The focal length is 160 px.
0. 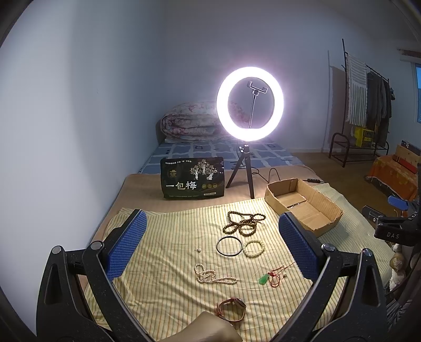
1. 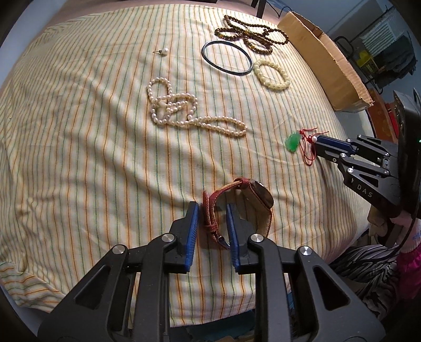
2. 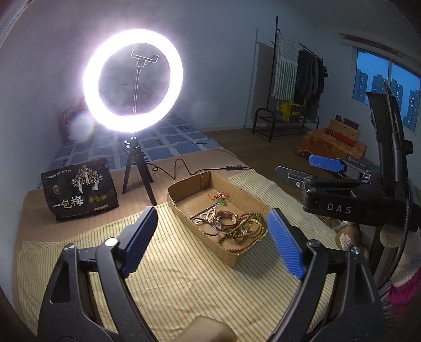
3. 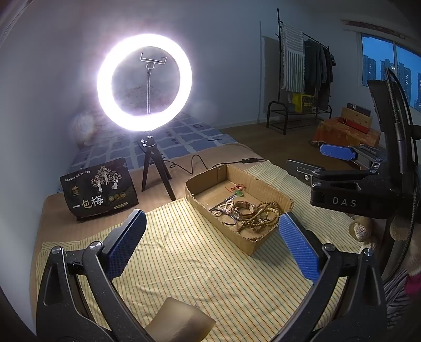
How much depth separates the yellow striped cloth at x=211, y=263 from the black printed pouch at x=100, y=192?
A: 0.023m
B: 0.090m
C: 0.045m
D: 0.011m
B
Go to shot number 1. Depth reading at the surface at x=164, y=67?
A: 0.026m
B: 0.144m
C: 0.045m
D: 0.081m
B
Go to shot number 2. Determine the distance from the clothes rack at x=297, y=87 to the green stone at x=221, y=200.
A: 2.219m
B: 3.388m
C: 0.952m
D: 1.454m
A
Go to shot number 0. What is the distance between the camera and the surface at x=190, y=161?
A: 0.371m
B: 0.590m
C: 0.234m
B
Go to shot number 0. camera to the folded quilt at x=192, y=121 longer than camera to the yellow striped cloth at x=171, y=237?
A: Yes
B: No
A
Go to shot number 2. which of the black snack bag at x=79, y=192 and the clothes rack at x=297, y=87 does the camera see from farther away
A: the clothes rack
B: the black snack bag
A
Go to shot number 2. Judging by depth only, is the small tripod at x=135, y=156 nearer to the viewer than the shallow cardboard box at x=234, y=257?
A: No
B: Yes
A
